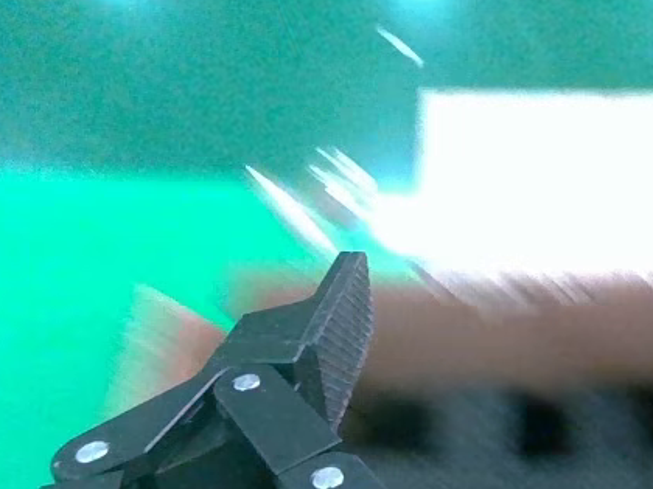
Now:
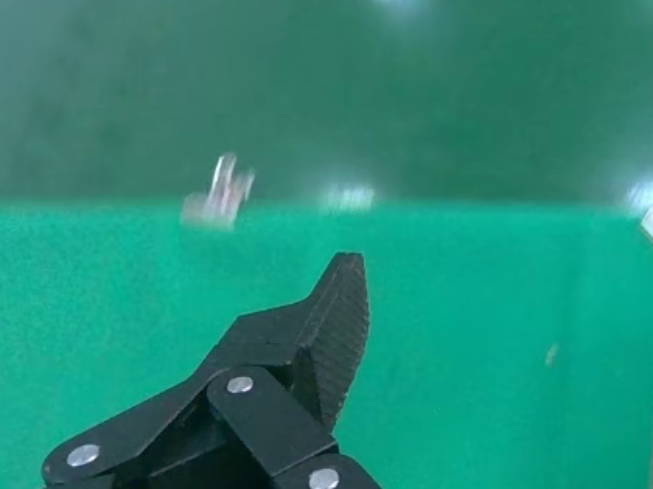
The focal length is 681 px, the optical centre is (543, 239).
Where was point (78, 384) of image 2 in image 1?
out of view
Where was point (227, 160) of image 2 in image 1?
out of view
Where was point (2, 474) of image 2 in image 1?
out of view
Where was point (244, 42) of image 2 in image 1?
out of view
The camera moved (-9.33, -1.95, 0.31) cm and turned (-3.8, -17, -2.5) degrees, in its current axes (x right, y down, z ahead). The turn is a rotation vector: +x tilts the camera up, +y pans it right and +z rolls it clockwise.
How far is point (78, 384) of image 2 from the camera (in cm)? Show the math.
Match in image 1: out of view, so can't triangulate
Estimated depth ≈ 62.1 cm
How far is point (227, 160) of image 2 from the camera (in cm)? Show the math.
Match in image 1: out of view, so can't triangulate
Estimated depth ≈ 68.9 cm
